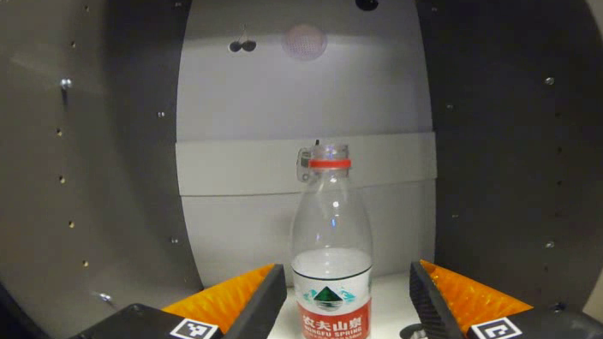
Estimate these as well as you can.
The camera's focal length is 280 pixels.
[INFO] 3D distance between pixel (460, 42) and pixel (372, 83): 13.3 cm
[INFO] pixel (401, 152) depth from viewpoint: 34.2 cm
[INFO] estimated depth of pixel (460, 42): 23.9 cm
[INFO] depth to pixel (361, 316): 19.0 cm
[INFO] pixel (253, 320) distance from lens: 10.3 cm
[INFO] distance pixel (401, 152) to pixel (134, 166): 31.6 cm
